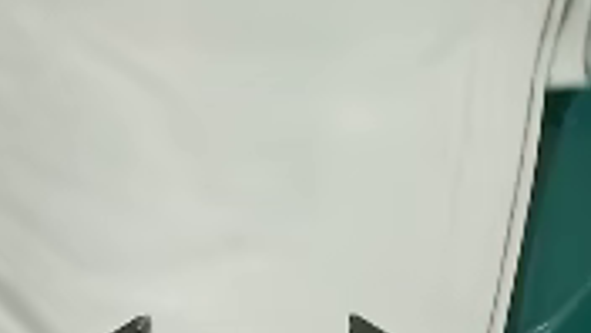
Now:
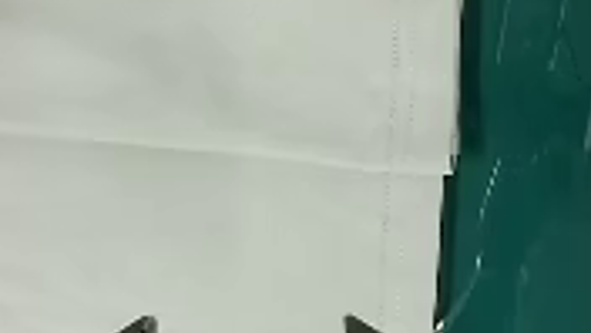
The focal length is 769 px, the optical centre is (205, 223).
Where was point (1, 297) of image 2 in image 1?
out of view
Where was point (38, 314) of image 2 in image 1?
out of view
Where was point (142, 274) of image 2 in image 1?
out of view
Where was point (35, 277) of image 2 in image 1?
out of view
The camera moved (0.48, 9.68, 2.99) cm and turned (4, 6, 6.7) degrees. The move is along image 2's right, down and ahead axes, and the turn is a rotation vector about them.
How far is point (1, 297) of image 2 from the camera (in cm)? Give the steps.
In image 1: out of view, so can't triangulate
Depth by eye: about 39.1 cm
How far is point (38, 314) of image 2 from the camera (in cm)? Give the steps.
In image 1: out of view, so can't triangulate
Depth by eye: about 38.7 cm
